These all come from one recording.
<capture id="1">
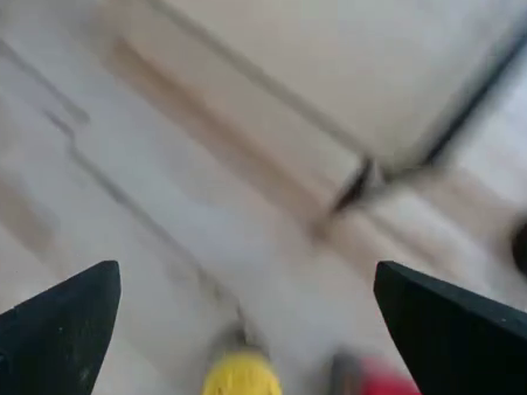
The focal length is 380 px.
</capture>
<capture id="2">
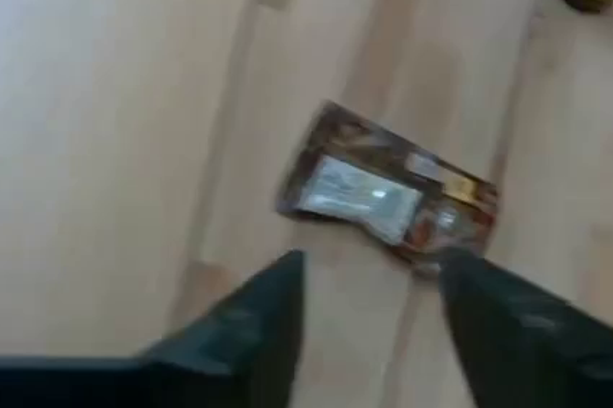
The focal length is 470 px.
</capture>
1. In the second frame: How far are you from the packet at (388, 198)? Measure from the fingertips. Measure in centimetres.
18.5 centimeters
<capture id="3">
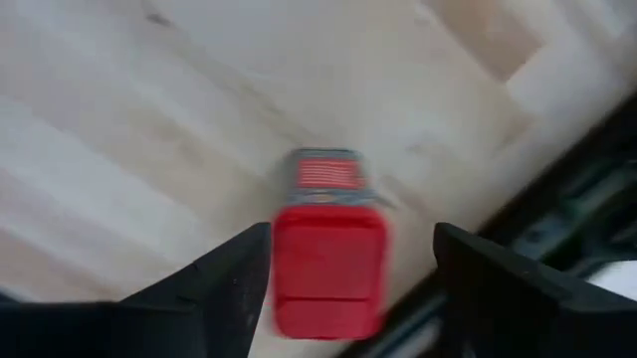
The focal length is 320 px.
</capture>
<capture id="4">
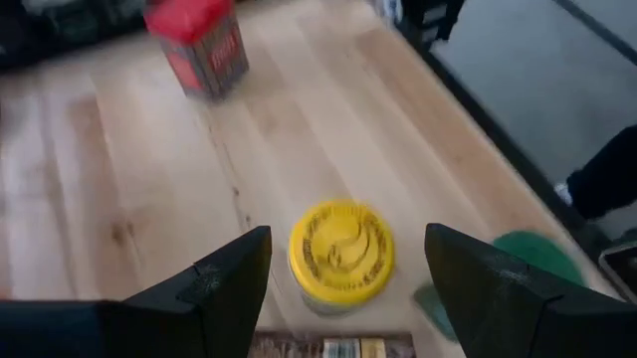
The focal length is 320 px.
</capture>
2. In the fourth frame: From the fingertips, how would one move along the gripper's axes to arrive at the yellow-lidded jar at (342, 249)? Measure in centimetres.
left: 0.0 centimeters / down: 2.8 centimeters / forward: 3.8 centimeters
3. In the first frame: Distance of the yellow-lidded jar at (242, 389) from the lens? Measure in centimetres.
22.3 centimeters
